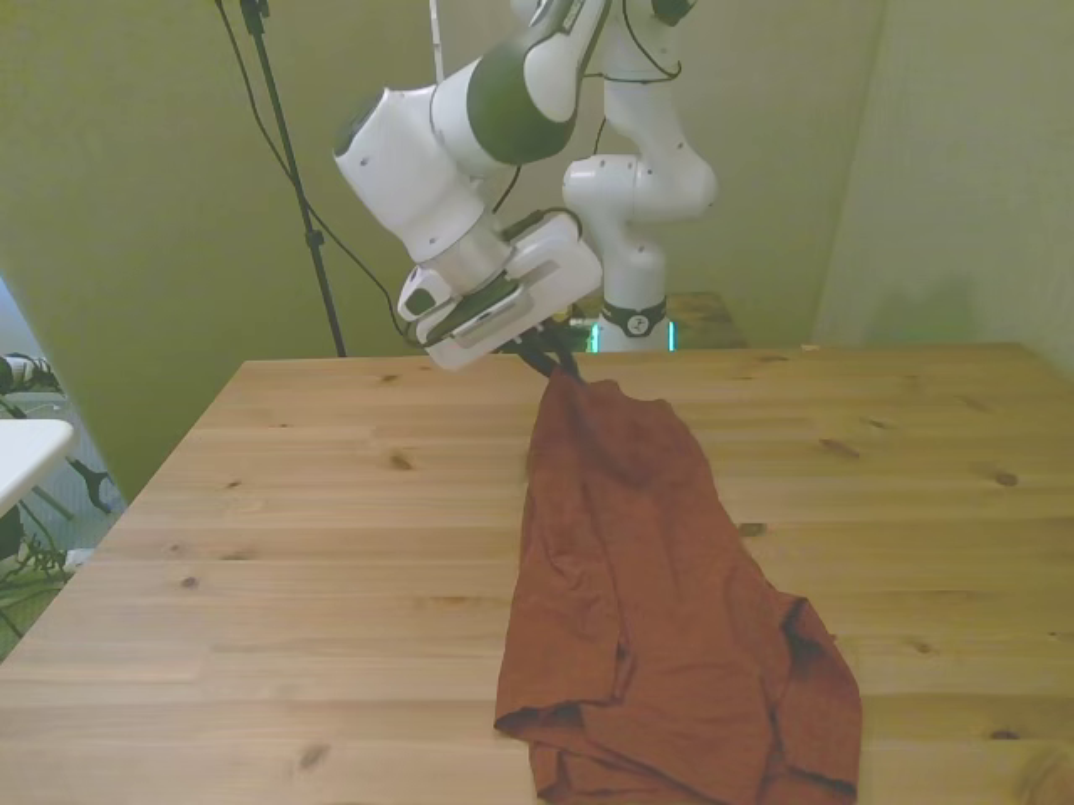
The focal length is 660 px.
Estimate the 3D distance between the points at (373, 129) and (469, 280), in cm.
15.1
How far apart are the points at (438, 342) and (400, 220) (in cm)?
14.9
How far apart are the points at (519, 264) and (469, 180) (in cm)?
9.2
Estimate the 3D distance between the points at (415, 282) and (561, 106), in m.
0.212
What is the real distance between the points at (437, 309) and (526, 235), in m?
0.114
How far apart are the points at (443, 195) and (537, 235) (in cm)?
9.7
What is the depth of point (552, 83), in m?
0.547
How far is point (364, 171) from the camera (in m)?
0.559
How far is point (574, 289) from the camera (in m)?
0.654
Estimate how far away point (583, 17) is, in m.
0.604
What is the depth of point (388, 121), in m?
0.550
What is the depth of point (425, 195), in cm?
57.3
